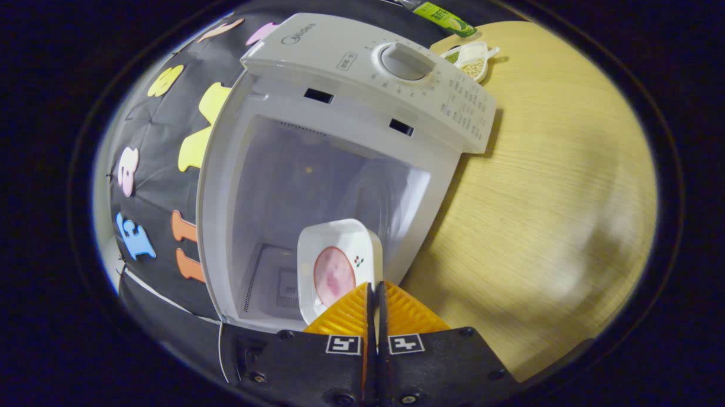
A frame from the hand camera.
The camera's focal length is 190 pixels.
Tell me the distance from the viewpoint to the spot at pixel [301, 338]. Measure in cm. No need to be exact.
6 cm
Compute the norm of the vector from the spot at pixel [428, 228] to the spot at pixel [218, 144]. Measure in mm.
258 mm
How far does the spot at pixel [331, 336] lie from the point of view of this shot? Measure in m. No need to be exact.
0.07 m
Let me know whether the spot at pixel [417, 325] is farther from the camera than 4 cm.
Yes
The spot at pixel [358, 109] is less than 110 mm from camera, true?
No
